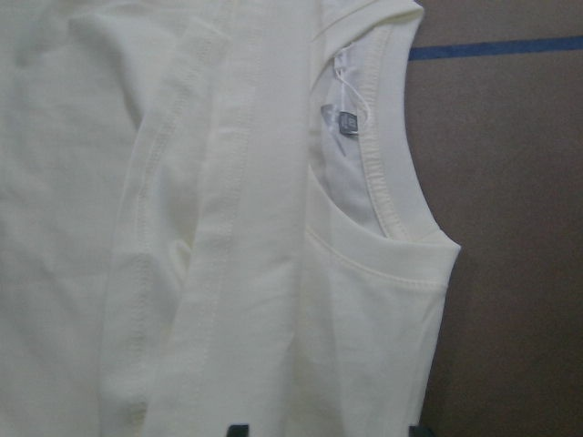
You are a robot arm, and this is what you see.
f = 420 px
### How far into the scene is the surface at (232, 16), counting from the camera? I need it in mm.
292 mm, roughly.

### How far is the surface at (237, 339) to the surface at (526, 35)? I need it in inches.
Close to 10.1 in.

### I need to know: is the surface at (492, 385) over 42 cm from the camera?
No

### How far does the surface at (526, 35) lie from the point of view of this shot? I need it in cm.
Looks like 26.7 cm.

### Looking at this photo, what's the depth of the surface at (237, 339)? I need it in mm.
The surface at (237, 339) sits about 204 mm away.

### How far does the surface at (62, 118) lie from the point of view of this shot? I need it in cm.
Roughly 28.4 cm from the viewpoint.

